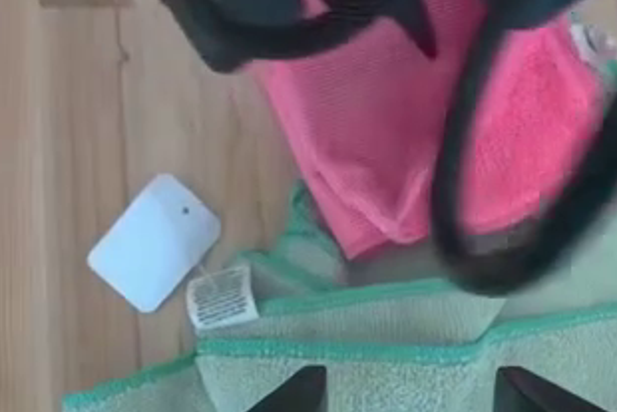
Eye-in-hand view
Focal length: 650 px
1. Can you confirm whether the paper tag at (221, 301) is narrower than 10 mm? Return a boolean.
false
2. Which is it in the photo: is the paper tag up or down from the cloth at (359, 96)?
down
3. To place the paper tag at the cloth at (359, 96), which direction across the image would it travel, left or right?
right
